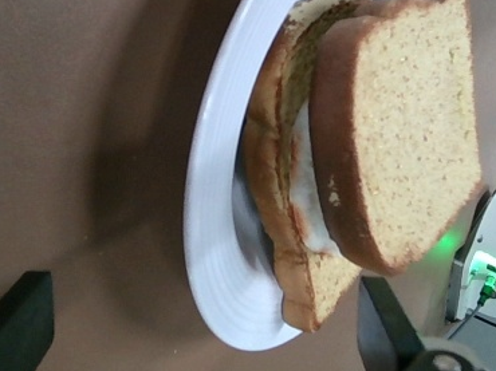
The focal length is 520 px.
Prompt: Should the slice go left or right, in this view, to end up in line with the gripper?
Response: Left.

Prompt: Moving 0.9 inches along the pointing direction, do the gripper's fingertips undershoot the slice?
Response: Yes.

